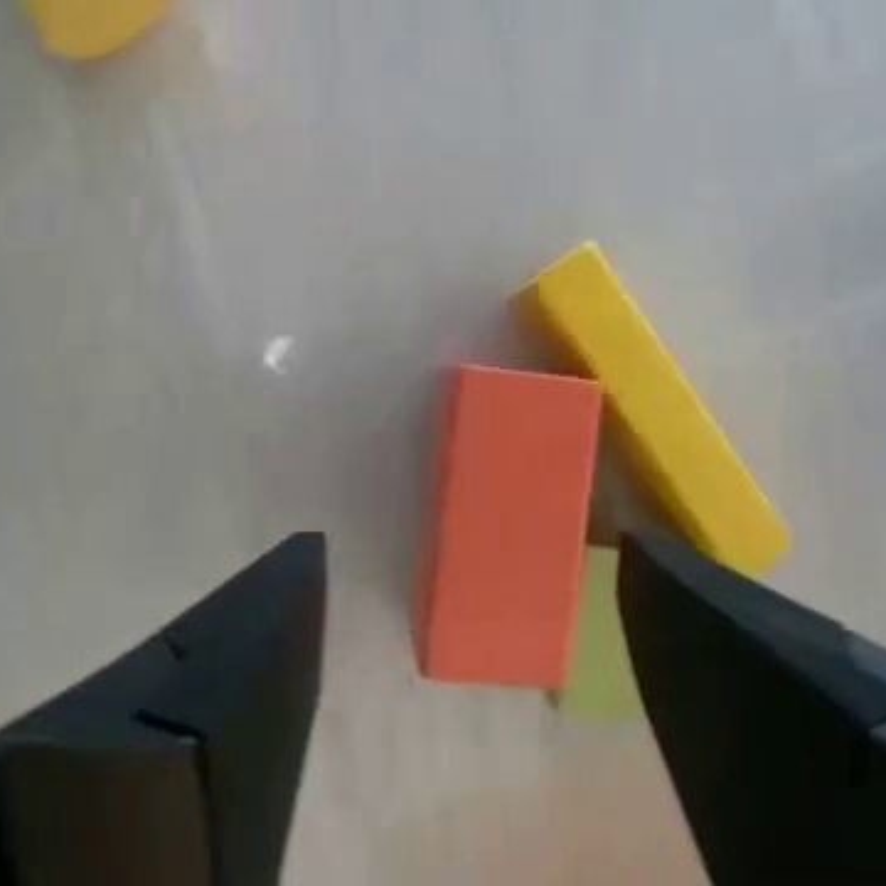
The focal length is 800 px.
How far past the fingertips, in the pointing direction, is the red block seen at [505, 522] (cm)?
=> 4.3 cm from the fingertips.
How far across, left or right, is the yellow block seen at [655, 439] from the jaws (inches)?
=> Best guess: 1.5 in right.
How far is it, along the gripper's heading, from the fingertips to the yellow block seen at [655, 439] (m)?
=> 0.054 m more.
